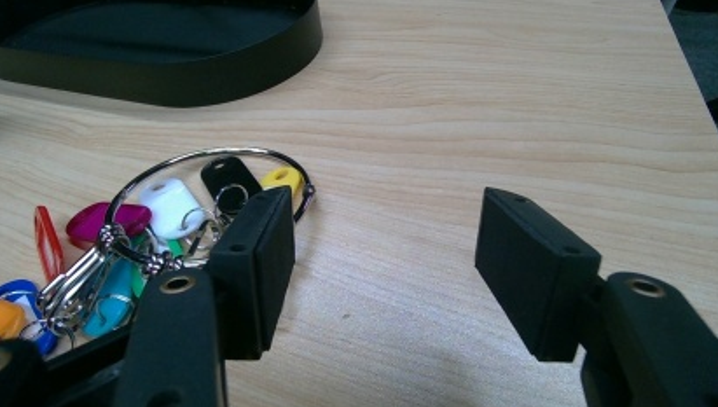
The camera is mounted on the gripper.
**Question:** Measure how far the point at column 116, row 137 and the point at column 683, row 34 are from each other. Use m. Format: JSON
**Answer:** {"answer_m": 2.075}

**Question:** Estimate the distance from the camera to the point at column 116, row 137. Use m. Format: JSON
**Answer:** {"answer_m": 0.221}

**Question:** Estimate how far from the lens the point at column 683, row 34 is. Use m. Format: JSON
**Answer:** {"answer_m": 1.543}

**Question:** What is the depth separation between the point at column 708, row 261 and the point at column 91, row 55, the farther of the two? Use m. Format: JSON
**Answer:** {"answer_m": 0.154}

**Question:** Measure how far the point at column 565, row 48 and the point at column 114, row 100 are from each other. Use m. Format: JSON
**Answer:** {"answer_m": 0.300}

**Question:** What's the distance from my viewpoint to the point at column 114, row 100? Use m. Format: JSON
**Answer:** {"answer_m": 0.249}

**Question:** Depth order question: does the point at column 565, row 48 come after the point at column 299, row 151 going away from the camera? Format: JSON
**Answer:** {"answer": true}

